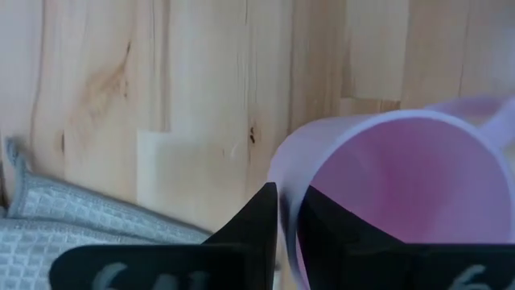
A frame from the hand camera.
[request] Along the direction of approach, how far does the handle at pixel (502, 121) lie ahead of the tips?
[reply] I'd say 0.085 m.
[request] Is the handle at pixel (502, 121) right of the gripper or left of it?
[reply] Confirmed: right.
